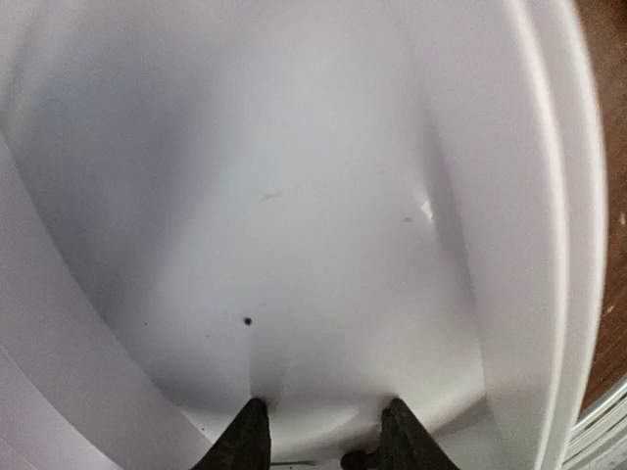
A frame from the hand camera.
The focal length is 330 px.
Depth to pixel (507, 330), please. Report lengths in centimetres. 8.1 centimetres
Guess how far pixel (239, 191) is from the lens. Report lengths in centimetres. 6.7 centimetres
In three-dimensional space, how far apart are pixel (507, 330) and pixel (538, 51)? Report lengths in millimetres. 72 millimetres
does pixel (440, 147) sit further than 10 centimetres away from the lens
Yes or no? no
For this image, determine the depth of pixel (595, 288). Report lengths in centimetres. 7.6 centimetres
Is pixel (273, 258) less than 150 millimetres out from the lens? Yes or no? yes
